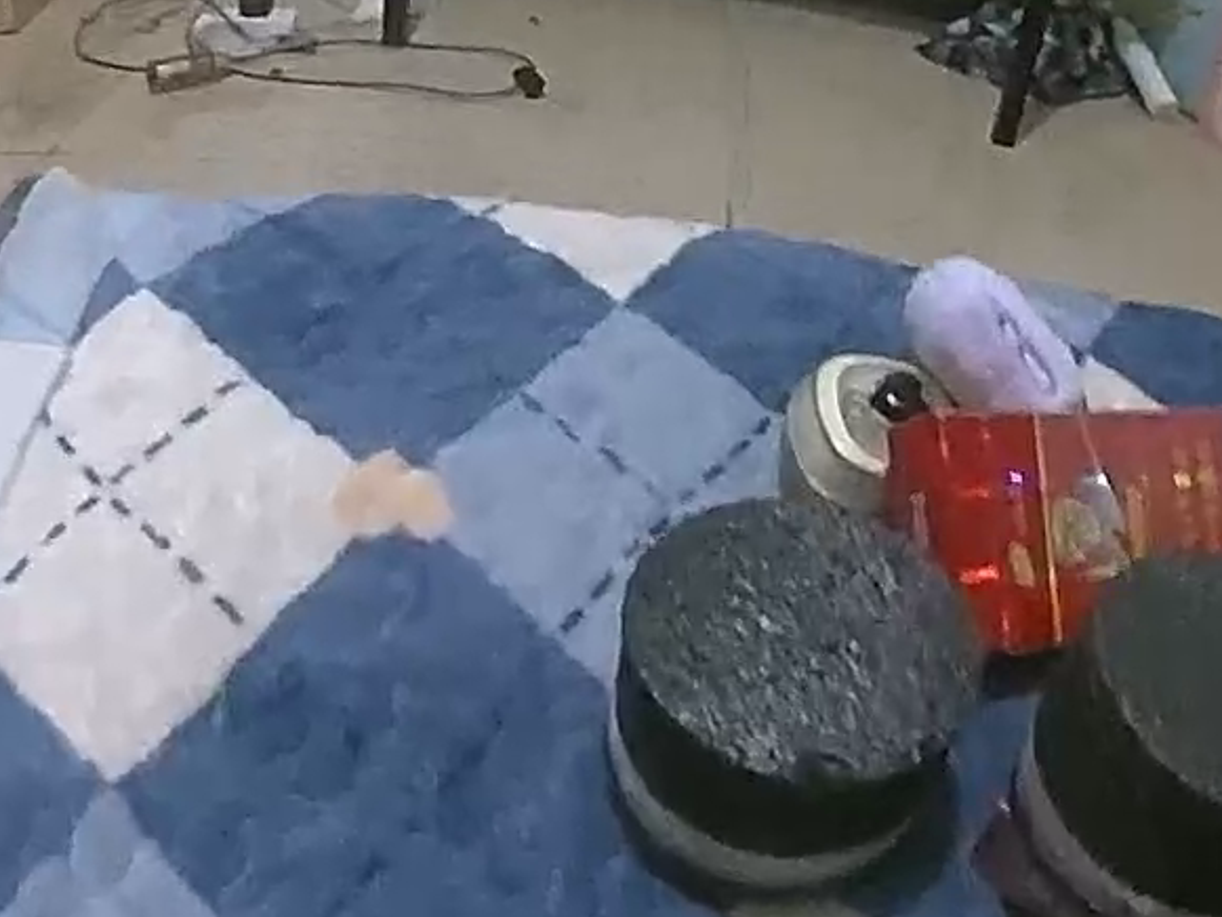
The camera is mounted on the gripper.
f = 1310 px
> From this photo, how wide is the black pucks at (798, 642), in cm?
6.3 cm.
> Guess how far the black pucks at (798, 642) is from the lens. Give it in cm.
23.0 cm.
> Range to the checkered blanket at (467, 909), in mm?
241 mm.
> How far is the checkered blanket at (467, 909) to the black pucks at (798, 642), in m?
0.080 m.
